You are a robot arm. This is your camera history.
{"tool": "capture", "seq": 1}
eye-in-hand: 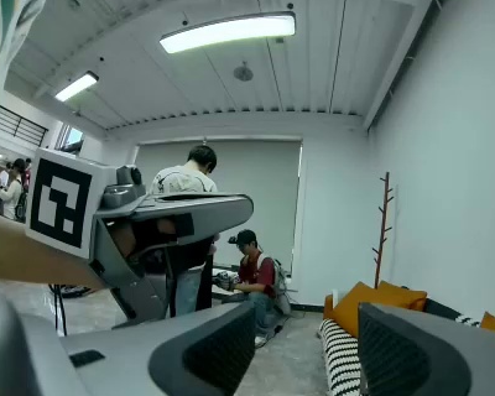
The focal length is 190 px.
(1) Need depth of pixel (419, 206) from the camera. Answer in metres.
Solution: 1.08
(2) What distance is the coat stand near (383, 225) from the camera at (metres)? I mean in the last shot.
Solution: 1.42
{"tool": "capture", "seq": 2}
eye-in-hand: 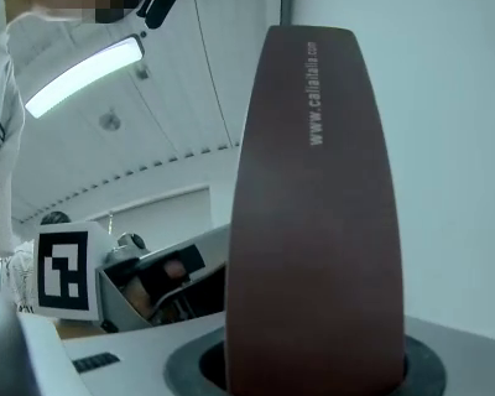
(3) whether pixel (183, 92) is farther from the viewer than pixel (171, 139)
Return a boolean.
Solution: false
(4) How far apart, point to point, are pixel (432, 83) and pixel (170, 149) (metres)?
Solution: 2.74
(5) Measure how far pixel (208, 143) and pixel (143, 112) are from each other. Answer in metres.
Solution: 0.90
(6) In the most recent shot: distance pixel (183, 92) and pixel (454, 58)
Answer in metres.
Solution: 2.16
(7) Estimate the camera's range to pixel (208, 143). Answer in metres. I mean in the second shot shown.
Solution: 2.61
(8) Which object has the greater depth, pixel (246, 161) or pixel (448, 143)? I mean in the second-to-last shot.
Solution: pixel (246, 161)
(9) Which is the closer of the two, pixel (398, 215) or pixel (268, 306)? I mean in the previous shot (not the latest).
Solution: pixel (398, 215)
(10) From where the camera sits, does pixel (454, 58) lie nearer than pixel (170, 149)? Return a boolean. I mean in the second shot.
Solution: true
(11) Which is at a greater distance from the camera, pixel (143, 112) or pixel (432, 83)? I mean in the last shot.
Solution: pixel (143, 112)
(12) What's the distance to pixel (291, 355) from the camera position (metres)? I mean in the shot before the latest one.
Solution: 1.30
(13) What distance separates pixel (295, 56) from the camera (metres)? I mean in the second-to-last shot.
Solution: 1.79
